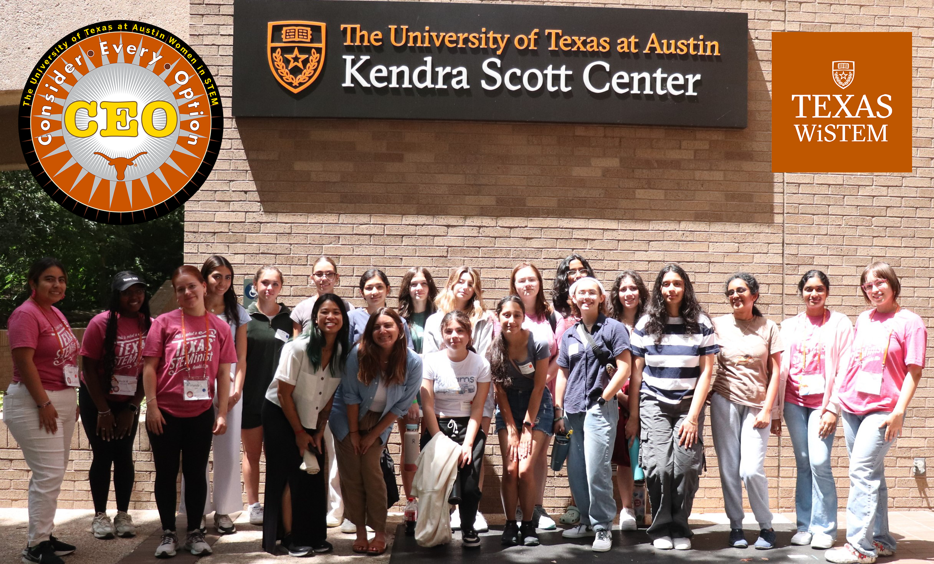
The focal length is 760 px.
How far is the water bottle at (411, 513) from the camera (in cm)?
546.5
